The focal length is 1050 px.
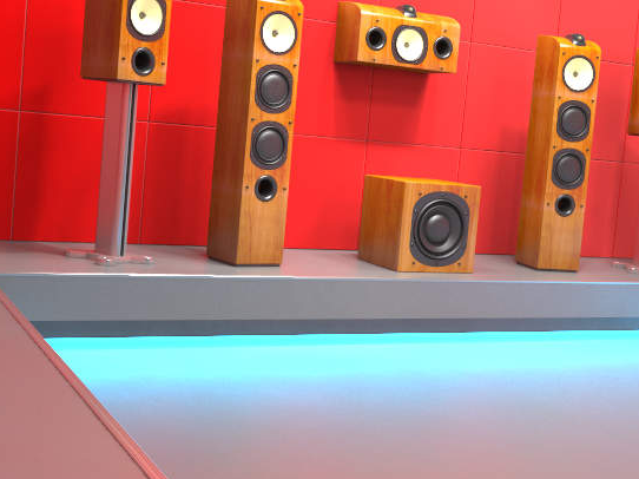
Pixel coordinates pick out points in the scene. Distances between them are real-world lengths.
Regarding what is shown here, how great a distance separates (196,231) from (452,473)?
84.9 inches

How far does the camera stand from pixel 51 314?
3404 millimetres

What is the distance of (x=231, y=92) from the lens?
3927mm

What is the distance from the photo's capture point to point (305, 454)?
256 centimetres

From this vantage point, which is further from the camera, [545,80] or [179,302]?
[545,80]

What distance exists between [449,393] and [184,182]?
161cm

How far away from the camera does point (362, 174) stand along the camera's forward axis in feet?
15.4

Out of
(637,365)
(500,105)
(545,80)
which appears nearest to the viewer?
(637,365)

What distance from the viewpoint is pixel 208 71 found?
433cm

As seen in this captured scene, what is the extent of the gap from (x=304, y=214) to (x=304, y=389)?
153cm

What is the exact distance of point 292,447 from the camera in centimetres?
261

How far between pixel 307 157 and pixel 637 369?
1659 millimetres

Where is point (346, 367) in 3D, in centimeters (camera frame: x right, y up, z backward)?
(9, -43, -352)

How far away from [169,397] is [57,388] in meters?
0.96

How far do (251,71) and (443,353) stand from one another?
1.26 meters

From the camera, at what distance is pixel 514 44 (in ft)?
16.2

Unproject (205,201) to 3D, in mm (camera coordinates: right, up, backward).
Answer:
(-475, 161, -4406)

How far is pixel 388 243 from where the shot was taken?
4202 millimetres

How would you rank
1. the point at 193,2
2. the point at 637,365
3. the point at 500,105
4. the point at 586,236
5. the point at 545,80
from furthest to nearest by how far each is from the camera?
the point at 586,236
the point at 500,105
the point at 545,80
the point at 193,2
the point at 637,365

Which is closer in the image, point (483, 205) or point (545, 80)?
point (545, 80)

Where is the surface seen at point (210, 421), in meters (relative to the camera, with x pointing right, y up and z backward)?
(-0.28, -0.48, -2.78)

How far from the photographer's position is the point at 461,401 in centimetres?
319
